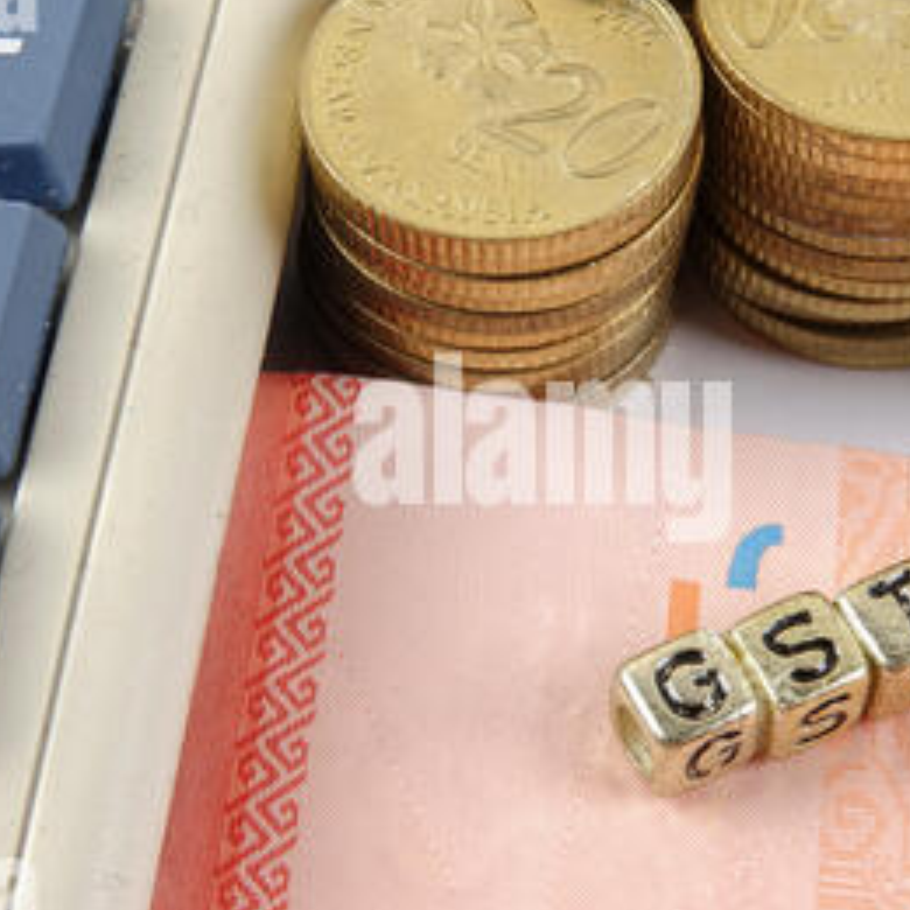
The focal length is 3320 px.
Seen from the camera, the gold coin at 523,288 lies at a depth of 0.18 m.
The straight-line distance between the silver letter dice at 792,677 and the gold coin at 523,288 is 0.03 m.
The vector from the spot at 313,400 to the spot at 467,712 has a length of 0.02 m.
